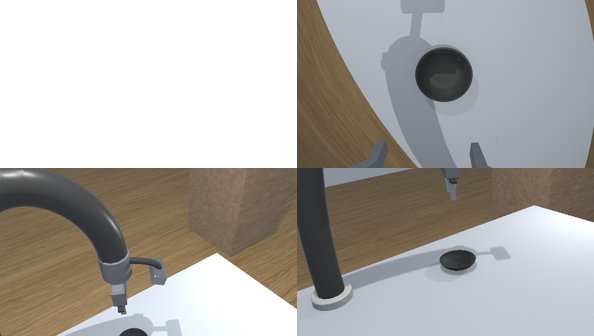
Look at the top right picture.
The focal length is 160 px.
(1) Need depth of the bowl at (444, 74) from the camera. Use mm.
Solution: ~277 mm
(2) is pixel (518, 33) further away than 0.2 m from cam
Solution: Yes
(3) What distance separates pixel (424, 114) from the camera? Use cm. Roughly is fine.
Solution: ~31 cm
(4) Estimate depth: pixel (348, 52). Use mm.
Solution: ~264 mm
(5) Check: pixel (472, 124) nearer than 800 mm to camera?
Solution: Yes
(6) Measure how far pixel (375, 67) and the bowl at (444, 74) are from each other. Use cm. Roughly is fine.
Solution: ~13 cm
